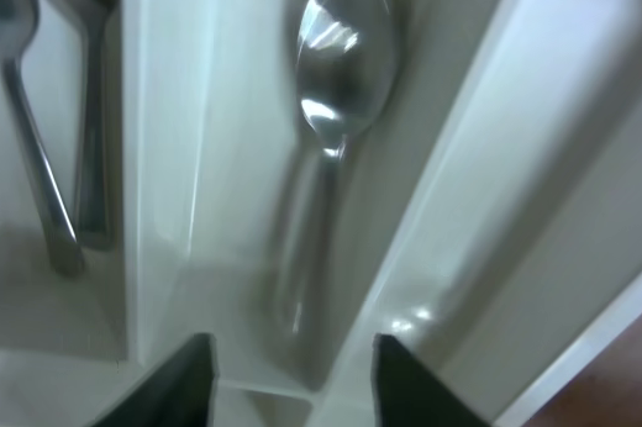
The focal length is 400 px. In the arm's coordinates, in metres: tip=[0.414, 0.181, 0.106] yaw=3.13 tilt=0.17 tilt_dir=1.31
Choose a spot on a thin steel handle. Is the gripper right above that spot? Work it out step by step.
Thin steel handle: pixel (66, 257)
Going straight down, the gripper lands at: (300, 148)
Gap right in the image ≈ -0.128 m
Gap up in the image ≈ -0.065 m
Image right, in the arm's axes = (cos(yaw), sin(yaw)) = (cos(3.13), sin(3.13)) = (-1.000, 0.012)
Image up, in the arm's axes = (-sin(yaw), cos(yaw)) = (-0.012, -1.000)
Move = gap right × image right + gap up × image up = -0.128 × (-1.000, 0.012) + (-0.065) × (-0.012, -1.000) = (0.129, 0.063) m
New position = tip + move = (0.414, 0.181) + (0.129, 0.063) = (0.543, 0.244) m
Length of the move = √(0.129² + 0.063²) = 0.144 m
Lined up (within 0.02 m)? 0.144 ≥ 0.02, so no
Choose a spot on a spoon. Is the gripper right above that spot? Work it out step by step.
Spoon: pixel (5, 10)
Going straight down, the gripper lands at: (300, 148)
Gap right in the image ≈ -0.117 m
Gap up in the image ≈ 0.059 m
Image right, in the arm's axes = (cos(yaw), sin(yaw)) = (cos(3.13), sin(3.13)) = (-1.000, 0.012)
Image up, in the arm's axes = (-sin(yaw), cos(yaw)) = (-0.012, -1.000)
Move = gap right × image right + gap up × image up = -0.117 × (-1.000, 0.012) + 0.059 × (-0.012, -1.000) = (0.116, -0.060) m
New position = tip + move = (0.414, 0.181) + (0.116, -0.060) = (0.530, 0.121) m
Length of the move = √(0.116² + (-0.060)²) = 0.131 m
Lined up (within 0.02 m)? 0.131 ≥ 0.02, so no
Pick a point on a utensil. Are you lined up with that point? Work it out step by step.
Utensil: pixel (90, 4)
Going straight down, the gripper lands at: (300, 148)
Gap right in the image ≈ -0.082 m
Gap up in the image ≈ 0.061 m
Image right, in the arm's axes = (cos(yaw), sin(yaw)) = (cos(3.13), sin(3.13)) = (-1.000, 0.012)
Image up, in the arm's axes = (-sin(yaw), cos(yaw)) = (-0.012, -1.000)
Move = gap right × image right + gap up × image up = -0.082 × (-1.000, 0.012) + 0.061 × (-0.012, -1.000) = (0.081, -0.062) m
New position = tip + move = (0.414, 0.181) + (0.081, -0.062) = (0.495, 0.119) m
Length of the move = √(0.081² + (-0.062)²) = 0.102 m
Lined up (within 0.02 m)? 0.102 ≥ 0.02, so no
